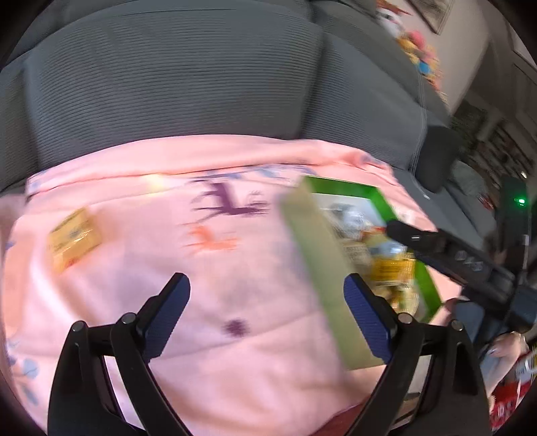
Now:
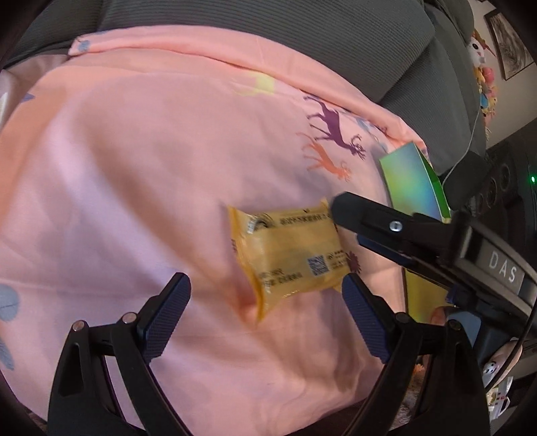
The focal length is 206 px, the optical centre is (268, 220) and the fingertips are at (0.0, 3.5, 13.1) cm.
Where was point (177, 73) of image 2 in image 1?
[93, 204]
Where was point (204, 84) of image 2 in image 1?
[110, 208]
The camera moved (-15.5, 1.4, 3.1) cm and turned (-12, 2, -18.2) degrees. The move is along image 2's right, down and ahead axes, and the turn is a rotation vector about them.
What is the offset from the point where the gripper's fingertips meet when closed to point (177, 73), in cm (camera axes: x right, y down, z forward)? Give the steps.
In image 1: (93, 204)
Lens distortion: too large to triangulate
Estimated depth: about 18.1 cm
Right of the camera: about -10.8 cm
Down from the camera: about -17.4 cm
From the fingertips = (right, down, depth) - fingertips = (-10.8, -17.4, 18.1) - (0.0, 3.5, 13.1) = (-10.8, -20.9, 5.0) cm
Would closing now pinch that exact spot? no
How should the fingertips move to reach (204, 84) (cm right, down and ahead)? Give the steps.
In image 1: (110, 208)
Lens distortion: too large to triangulate
Estimated depth: about 19.3 cm
Right of the camera: about -7.5 cm
Down from the camera: about -15.8 cm
From the fingertips = (right, down, depth) - fingertips = (-7.5, -15.8, 19.3) - (0.0, 3.5, 13.1) = (-7.5, -19.3, 6.2) cm
Would closing now pinch that exact spot? no
